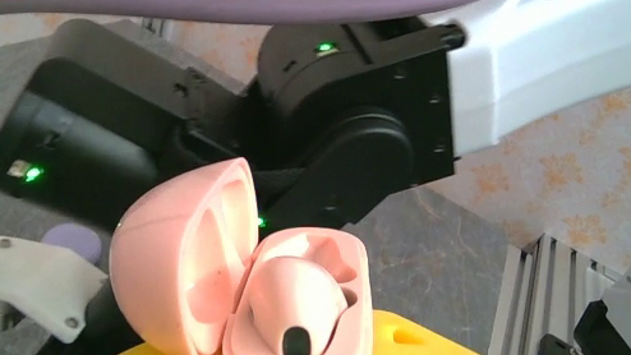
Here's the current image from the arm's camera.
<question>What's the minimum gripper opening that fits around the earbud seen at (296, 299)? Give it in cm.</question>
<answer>1.4 centimeters.</answer>
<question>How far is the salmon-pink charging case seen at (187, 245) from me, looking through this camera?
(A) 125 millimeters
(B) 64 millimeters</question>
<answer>(B) 64 millimeters</answer>
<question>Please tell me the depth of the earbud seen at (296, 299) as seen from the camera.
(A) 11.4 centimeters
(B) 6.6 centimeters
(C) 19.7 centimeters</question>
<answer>(B) 6.6 centimeters</answer>
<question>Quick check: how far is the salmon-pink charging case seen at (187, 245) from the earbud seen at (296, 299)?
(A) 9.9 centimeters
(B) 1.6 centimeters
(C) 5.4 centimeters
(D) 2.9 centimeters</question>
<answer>(B) 1.6 centimeters</answer>
